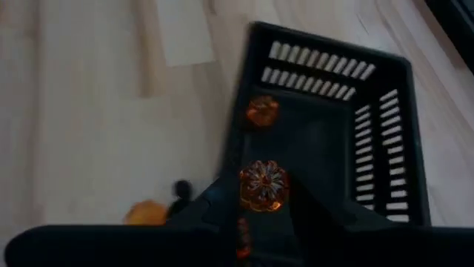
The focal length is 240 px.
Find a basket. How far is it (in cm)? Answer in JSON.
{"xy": [341, 138], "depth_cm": 19.3}
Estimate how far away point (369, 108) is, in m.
0.181
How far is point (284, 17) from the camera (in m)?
0.234
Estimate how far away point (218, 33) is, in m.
0.217
